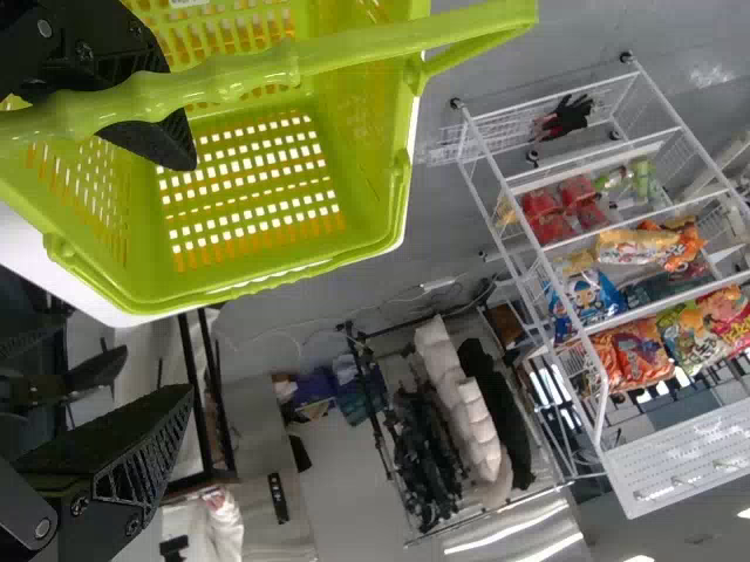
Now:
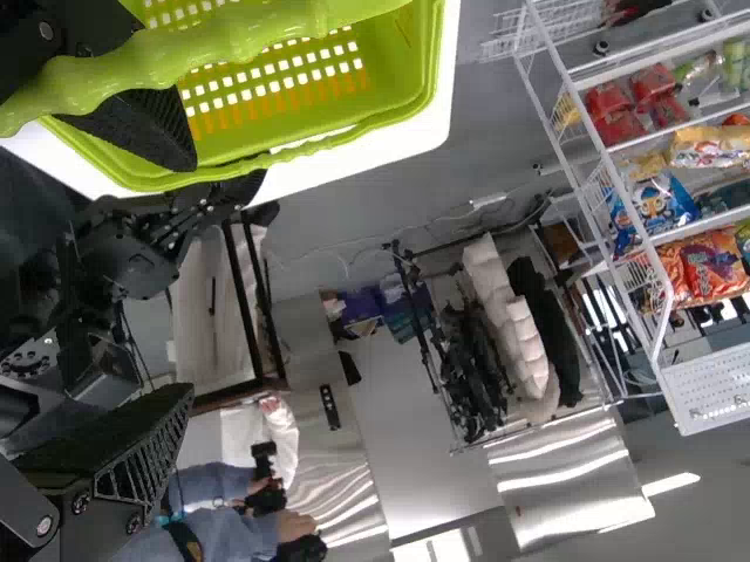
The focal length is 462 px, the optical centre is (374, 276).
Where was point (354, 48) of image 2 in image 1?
[331, 193]
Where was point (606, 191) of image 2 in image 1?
[544, 284]
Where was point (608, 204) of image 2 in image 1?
[546, 295]
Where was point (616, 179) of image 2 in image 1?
[552, 275]
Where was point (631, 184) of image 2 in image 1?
[564, 278]
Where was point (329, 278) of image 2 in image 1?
[282, 359]
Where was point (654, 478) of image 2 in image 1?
[609, 561]
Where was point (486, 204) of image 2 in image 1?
[436, 287]
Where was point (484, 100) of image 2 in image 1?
[433, 195]
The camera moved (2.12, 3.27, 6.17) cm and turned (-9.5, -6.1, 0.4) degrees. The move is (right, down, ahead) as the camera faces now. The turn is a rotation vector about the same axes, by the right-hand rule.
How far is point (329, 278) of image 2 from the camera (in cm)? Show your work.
Same point in image 1: (282, 359)
Lens distortion: small
Corrected for the turn = (282, 359) rotated by (9.5, 6.1, -0.4) degrees = (334, 281)
Disparity in x = 334 - 329 = 5 px, too small to triangulate
Depth by eye ≈ 377.9 cm
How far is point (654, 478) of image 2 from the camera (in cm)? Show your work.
Same point in image 1: (609, 561)
Lens distortion: small
Corrected for the turn = (609, 561) rotated by (9.5, 6.1, -0.4) degrees = (653, 476)
Disparity in y = 476 - 478 = -2 px, too small to triangulate
Depth by eye ≈ 494.0 cm
